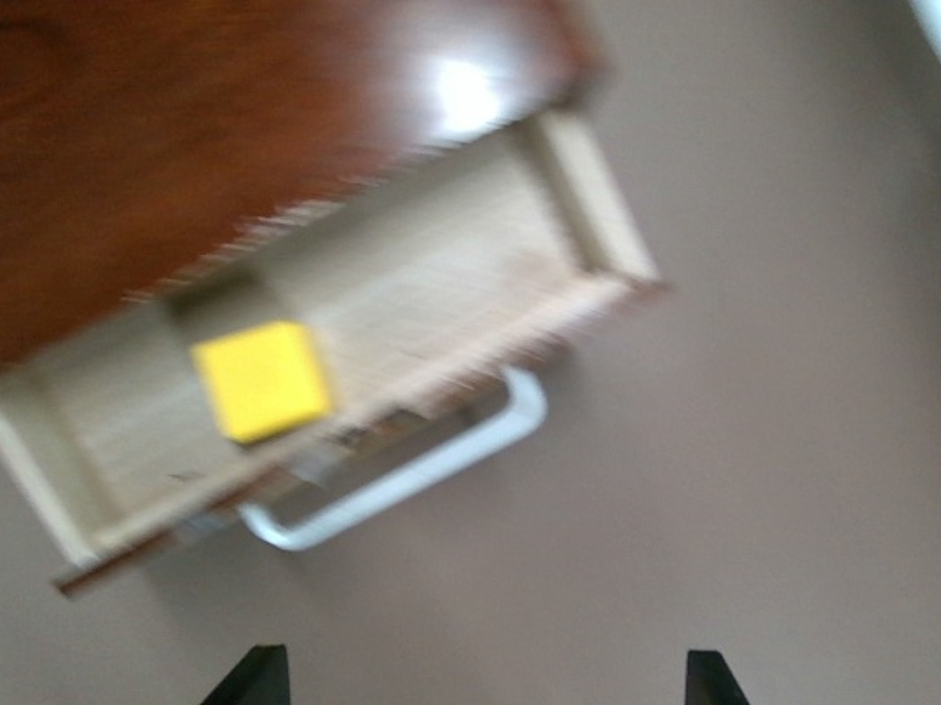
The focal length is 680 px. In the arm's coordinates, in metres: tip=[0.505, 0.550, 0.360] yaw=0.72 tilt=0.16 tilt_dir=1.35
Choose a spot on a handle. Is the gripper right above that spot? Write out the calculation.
Handle: at (412, 475)
Going straight down, the gripper lands at: (460, 489)
Gap right in the image ≈ -0.029 m
Gap up in the image ≈ 0.026 m
Image right, in the arm's axes = (cos(yaw), sin(yaw)) = (cos(0.72), sin(0.72)) = (0.752, 0.659)
Image up, in the arm's axes = (-sin(yaw), cos(yaw)) = (-0.659, 0.752)
Move = gap right × image right + gap up × image up = -0.029 × (0.752, 0.659) + 0.026 × (-0.659, 0.752) = (-0.039, 0.000) m
Goal = tip + move = (0.505, 0.550) + (-0.039, 0.000) = (0.466, 0.550) m
Distance to move = √((-0.039)² + 0.000²) = 0.039 m
Lined up (within 0.02 m)? 0.039 ≥ 0.02, so no
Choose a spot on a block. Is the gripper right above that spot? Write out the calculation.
Block: at (261, 379)
Going straight down, the gripper lands at: (460, 489)
Gap right in the image ≈ -0.098 m
Gap up in the image ≈ 0.078 m
Image right, in the arm's axes = (cos(yaw), sin(yaw)) = (cos(0.72), sin(0.72)) = (0.752, 0.659)
Image up, in the arm's axes = (-sin(yaw), cos(yaw)) = (-0.659, 0.752)
Move = gap right × image right + gap up × image up = -0.098 × (0.752, 0.659) + 0.078 × (-0.659, 0.752) = (-0.125, -0.006) m
Goal = tip + move = (0.505, 0.550) + (-0.125, -0.006) = (0.380, 0.544) m
Distance to move = √((-0.125)² + (-0.006)²) = 0.125 m
Lined up (within 0.02 m)? 0.125 ≥ 0.02, so no
